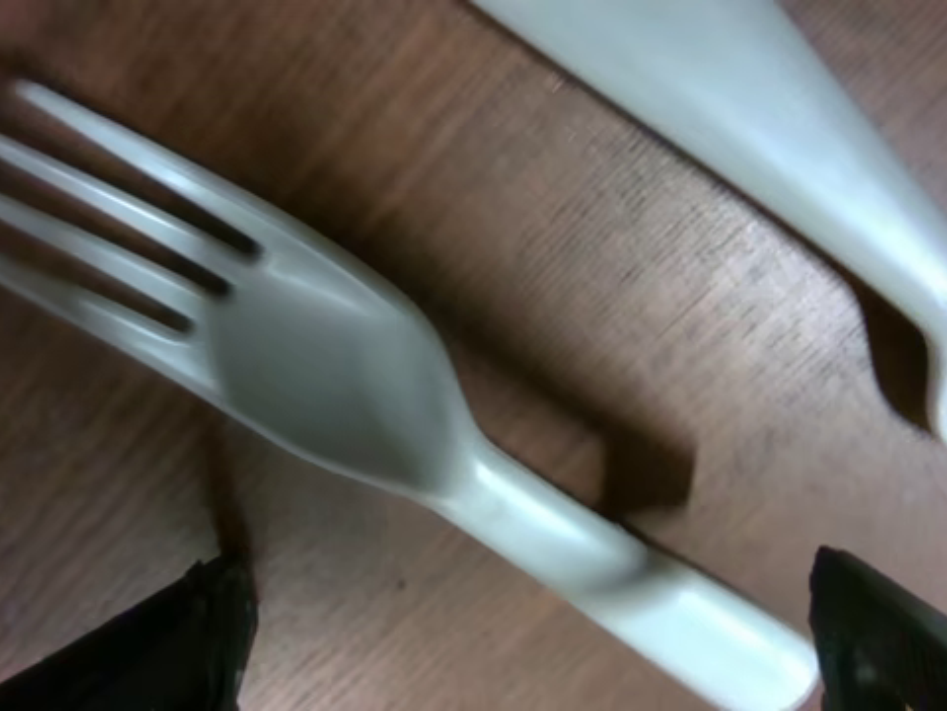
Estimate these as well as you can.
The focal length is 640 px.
Is the spoon at (707,66) to the gripper's left or to its right? -> right
What is the depth value of the spoon at (707,66) in m? -> 0.069 metres
